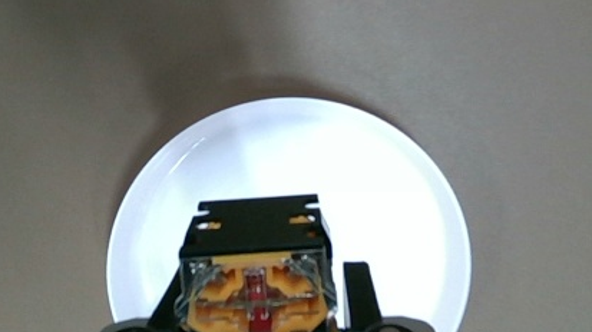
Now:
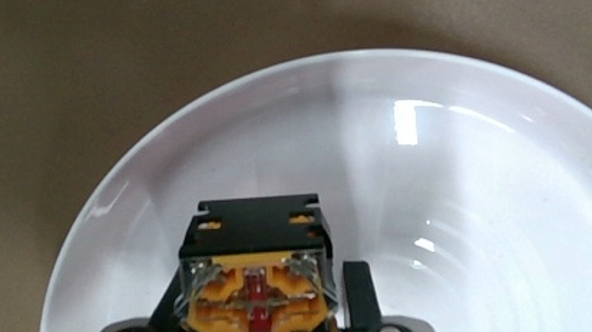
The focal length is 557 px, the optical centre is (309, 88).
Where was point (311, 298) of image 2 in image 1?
moved
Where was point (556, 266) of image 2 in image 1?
[381, 199]
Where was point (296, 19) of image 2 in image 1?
[220, 87]
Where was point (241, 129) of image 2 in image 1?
[199, 149]
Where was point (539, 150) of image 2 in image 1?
[358, 138]
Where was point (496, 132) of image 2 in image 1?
[334, 131]
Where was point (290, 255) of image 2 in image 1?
moved
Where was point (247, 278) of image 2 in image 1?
moved
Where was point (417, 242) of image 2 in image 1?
hidden
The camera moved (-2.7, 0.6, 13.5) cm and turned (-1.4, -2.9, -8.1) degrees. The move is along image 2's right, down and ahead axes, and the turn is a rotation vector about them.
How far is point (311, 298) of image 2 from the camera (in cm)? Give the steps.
In image 1: it moved, so can't triangulate
Depth ≈ 11.8 cm
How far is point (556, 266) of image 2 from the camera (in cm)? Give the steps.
In image 1: (381, 199)
Lens distortion: small
Without the rotation = (381, 199) rotated by (1.4, 2.9, 8.1) degrees = (394, 197)
Parallax in x = 394 - 556 = -162 px
Pixels from centre = 394 - 309 = 85 px
Depth = (focal length · move right - pixels from centre · move ahead) / parallax = (557 · (-2.7) - 85 · 13.5) / (-162) = (-1503.9 - 1147.5) / (-162) = -2651.4 / (-162) = 16.4 cm
